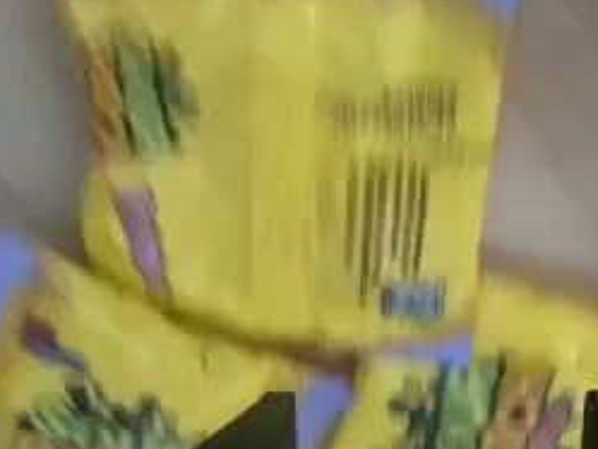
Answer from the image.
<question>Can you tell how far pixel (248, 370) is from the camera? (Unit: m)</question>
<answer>Depth: 0.159 m.</answer>
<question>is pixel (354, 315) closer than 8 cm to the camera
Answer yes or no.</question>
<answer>no</answer>
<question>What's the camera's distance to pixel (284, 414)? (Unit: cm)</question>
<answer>Somewhere near 9.4 cm.</answer>
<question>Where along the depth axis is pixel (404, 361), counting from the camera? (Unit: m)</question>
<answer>0.159 m, roughly.</answer>
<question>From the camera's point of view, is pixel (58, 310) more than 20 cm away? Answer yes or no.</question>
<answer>no</answer>
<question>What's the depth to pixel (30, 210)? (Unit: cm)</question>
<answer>Looks like 16.6 cm.</answer>
